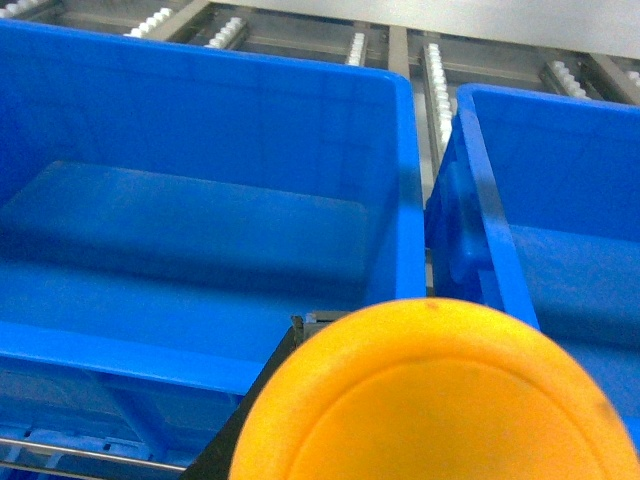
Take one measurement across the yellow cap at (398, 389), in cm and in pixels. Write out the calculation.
Actual span ≈ 5.6 cm
Opposite edges: (264, 389), (599, 389)
Span in pixels = 599 - 264 = 335 px
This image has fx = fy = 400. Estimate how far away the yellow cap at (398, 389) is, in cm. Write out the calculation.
Distance = focal length × actual span / span in pixels = 400 × 5.6 / 335 = 6.7 cm
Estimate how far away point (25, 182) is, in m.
0.456
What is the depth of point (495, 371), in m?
0.064
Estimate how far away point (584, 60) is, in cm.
89.3
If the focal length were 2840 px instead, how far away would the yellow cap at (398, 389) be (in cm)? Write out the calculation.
Distance = focal length × actual span / span in pixels = 2840 × 5.6 / 335 = 47.5 cm
